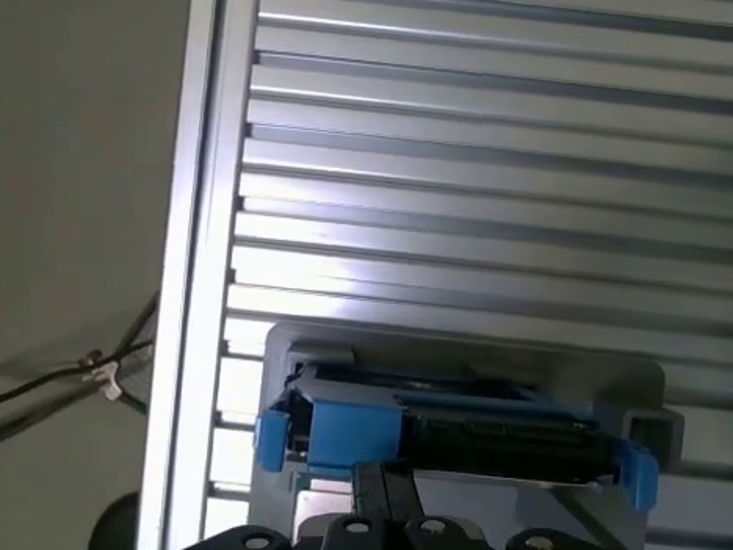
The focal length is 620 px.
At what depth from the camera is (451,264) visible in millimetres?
346

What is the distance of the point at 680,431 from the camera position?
0.30 metres

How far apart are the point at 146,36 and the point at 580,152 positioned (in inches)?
40.86

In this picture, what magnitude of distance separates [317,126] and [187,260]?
104mm

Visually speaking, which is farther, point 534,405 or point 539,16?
point 539,16

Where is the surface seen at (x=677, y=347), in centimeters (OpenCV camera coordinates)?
(17.2, 4.0, 35.1)

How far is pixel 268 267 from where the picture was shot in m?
0.34

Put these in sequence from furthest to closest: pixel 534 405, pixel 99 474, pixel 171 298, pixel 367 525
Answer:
pixel 99 474 > pixel 171 298 > pixel 534 405 > pixel 367 525

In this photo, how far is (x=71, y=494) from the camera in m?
1.11

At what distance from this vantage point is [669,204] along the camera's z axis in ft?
1.15

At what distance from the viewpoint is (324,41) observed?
34.9 centimetres

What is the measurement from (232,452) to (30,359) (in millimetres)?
963

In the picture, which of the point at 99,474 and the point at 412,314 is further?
the point at 99,474

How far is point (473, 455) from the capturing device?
0.19 metres

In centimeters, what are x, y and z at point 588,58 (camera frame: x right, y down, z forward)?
(12.2, -11.9, 35.1)

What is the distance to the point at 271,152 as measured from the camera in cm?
34.5

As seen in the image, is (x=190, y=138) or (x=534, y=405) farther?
(x=190, y=138)

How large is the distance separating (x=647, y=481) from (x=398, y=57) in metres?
0.26

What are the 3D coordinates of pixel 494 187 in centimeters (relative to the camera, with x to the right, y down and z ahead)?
(7.0, -4.8, 34.8)

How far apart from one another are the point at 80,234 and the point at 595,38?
1027mm

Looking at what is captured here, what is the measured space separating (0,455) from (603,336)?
1158 mm

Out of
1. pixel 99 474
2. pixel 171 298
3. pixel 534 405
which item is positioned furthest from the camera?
pixel 99 474

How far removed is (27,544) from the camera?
3.625ft
